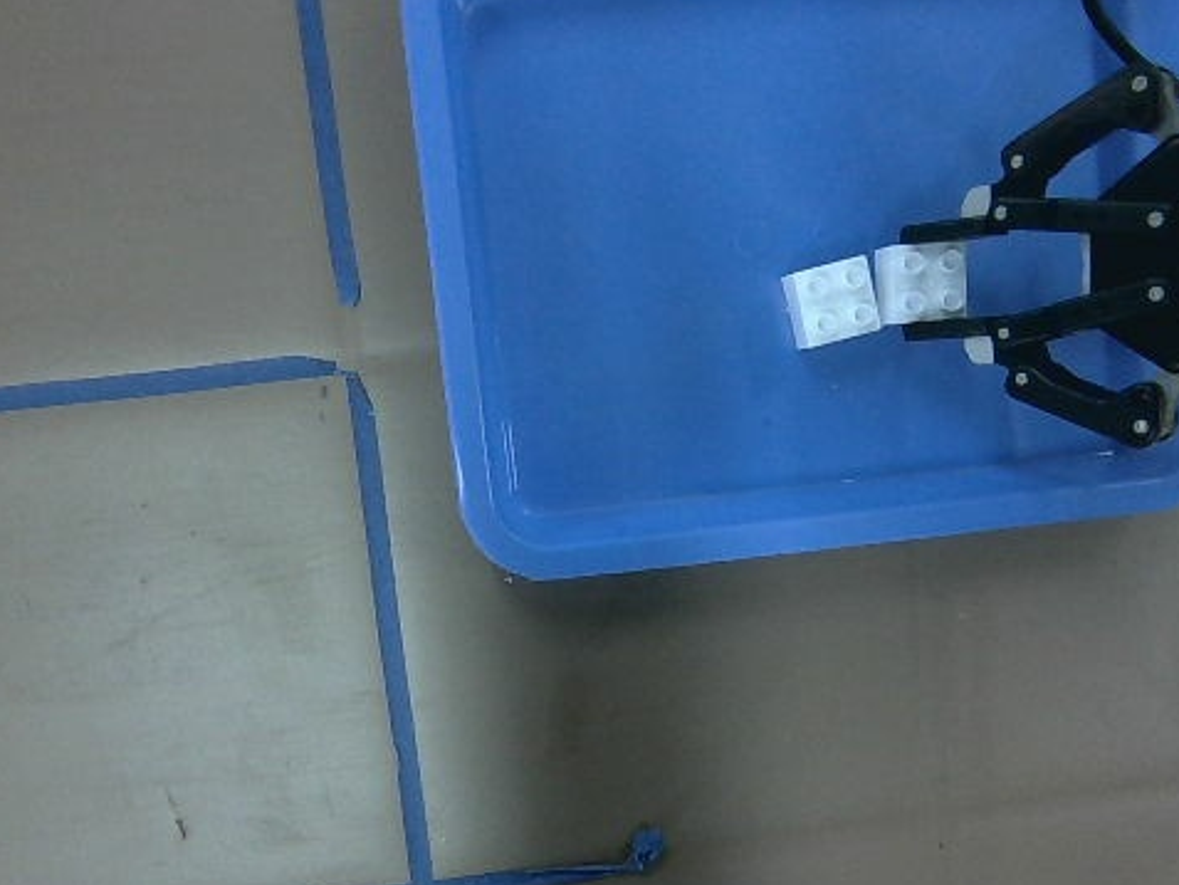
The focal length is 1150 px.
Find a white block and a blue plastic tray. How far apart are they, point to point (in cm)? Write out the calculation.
White block: at (829, 300), depth: about 48.2 cm
Blue plastic tray: at (671, 117), depth: about 48.7 cm
Gap in the image plane: about 10.3 cm
Depth gap = 48.7 - 48.2 = 0.5 cm
Distance = sqrt(gap in the image plane^2 + depth gap^2) = sqrt(10.3^2 + 0.5^2) = 10.3 cm
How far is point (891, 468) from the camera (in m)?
0.514
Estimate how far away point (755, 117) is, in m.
0.490
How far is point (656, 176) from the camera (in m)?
0.490
